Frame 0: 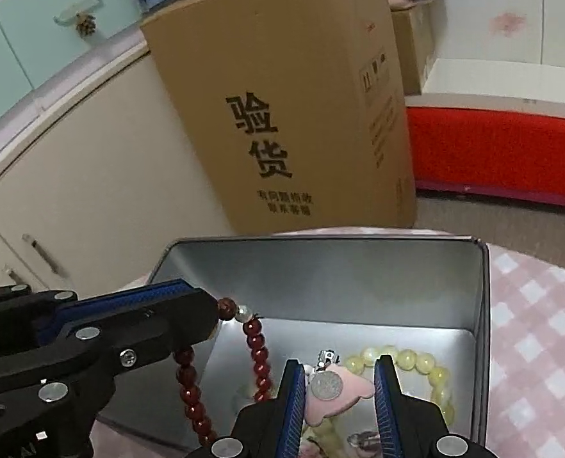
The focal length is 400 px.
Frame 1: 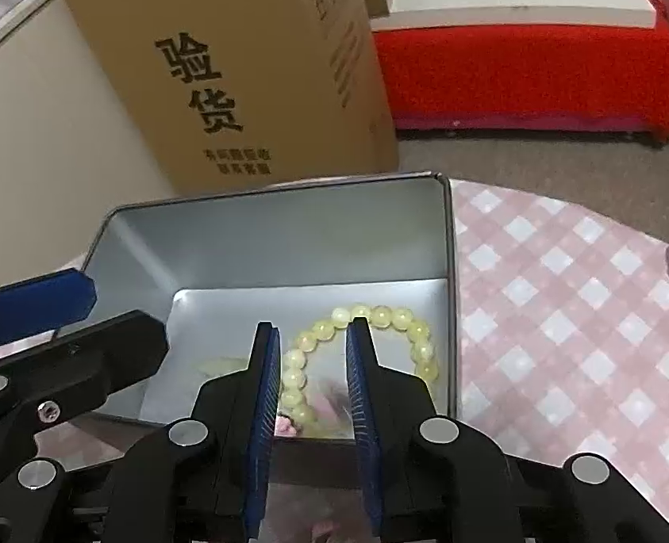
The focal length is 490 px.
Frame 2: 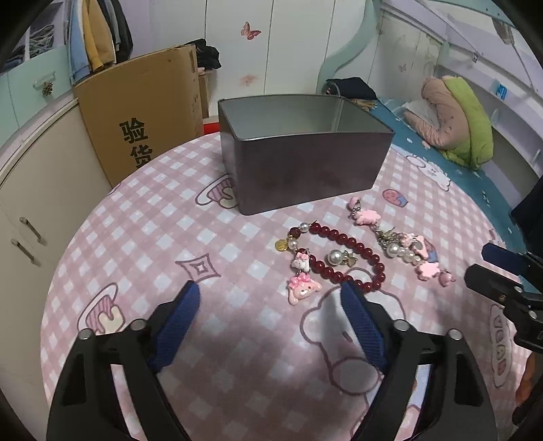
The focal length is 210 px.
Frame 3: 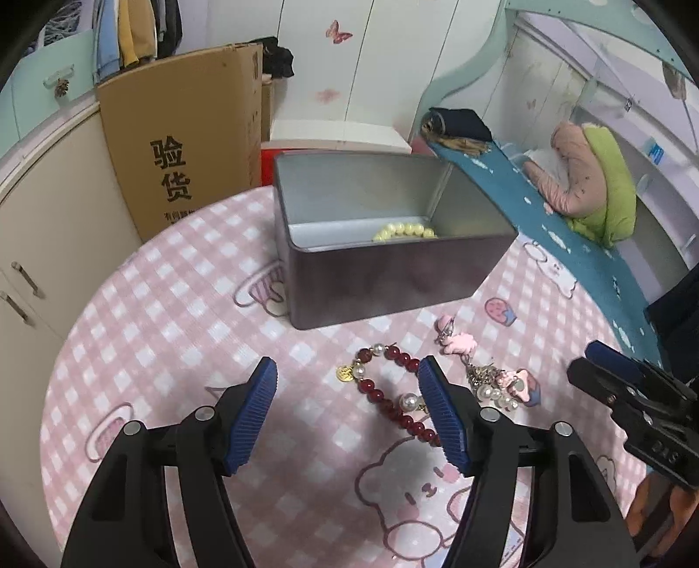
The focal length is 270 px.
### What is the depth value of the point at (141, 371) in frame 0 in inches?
Approximately 6.4 inches

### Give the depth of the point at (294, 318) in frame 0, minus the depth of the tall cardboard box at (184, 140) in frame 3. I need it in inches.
-12.8 inches

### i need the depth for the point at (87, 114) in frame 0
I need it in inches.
Approximately 28.8 inches

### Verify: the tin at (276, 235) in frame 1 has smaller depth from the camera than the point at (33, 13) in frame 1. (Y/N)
Y

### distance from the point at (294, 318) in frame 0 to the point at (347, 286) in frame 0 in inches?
Approximately 2.0 inches

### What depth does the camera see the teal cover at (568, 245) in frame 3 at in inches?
Approximately 34.5 inches

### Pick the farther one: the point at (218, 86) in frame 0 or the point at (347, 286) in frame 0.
The point at (218, 86) in frame 0

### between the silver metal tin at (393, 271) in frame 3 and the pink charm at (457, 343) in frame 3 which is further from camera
The pink charm

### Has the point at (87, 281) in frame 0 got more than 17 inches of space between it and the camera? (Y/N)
Y

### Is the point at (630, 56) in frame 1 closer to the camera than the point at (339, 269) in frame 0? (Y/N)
N

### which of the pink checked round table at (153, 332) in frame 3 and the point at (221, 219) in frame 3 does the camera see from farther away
The point at (221, 219) in frame 3

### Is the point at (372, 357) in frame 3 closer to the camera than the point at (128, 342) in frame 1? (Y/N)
N

